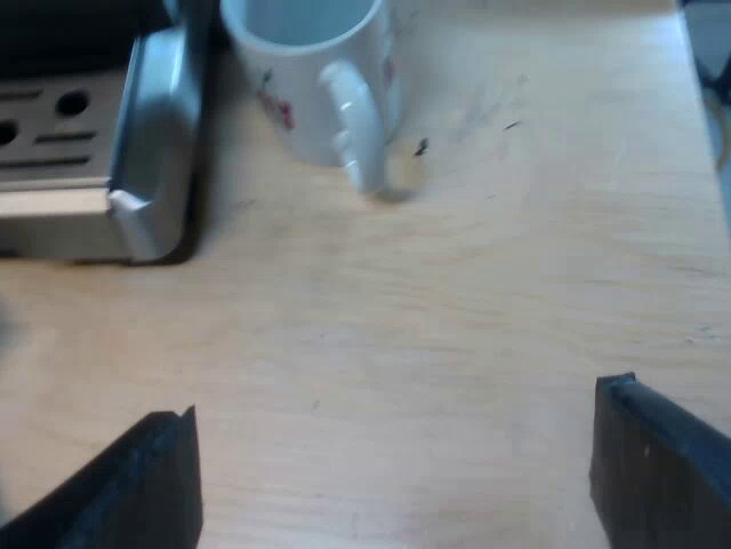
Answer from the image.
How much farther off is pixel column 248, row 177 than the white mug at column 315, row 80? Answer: 0.072 m.
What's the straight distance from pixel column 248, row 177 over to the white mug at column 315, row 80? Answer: 0.093 m.
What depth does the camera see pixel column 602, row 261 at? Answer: 0.369 m.
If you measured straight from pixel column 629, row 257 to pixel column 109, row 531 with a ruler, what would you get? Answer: 0.335 m.
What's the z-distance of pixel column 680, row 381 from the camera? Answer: 0.337 m.
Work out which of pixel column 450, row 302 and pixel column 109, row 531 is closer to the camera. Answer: Pixel column 109, row 531.
